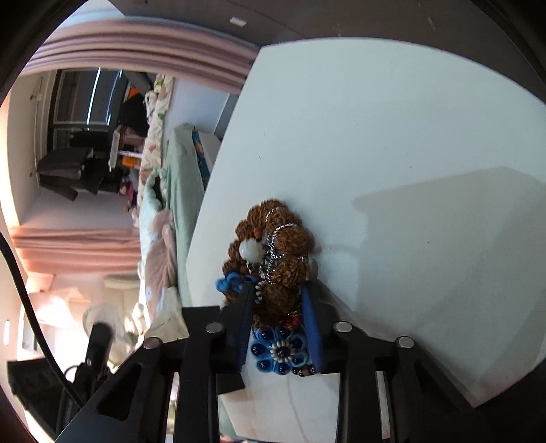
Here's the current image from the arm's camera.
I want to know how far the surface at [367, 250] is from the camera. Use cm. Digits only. 8.9
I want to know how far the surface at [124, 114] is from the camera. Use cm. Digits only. 131.4
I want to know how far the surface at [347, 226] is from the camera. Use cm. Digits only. 10.0
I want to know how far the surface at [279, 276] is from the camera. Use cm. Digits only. 10.5
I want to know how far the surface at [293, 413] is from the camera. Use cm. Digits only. 11.7
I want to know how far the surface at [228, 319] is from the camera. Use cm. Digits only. 8.3
